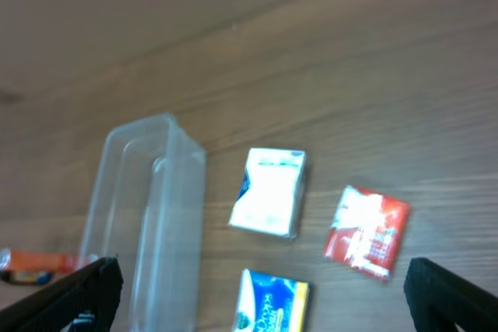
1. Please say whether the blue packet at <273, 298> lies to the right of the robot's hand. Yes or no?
yes
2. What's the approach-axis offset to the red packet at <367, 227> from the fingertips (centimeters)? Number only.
20.2
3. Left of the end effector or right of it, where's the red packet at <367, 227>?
right
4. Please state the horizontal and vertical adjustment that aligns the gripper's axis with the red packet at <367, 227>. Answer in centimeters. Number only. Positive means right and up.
(11.9, -12.9)
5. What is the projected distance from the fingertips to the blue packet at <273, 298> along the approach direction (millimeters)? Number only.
176
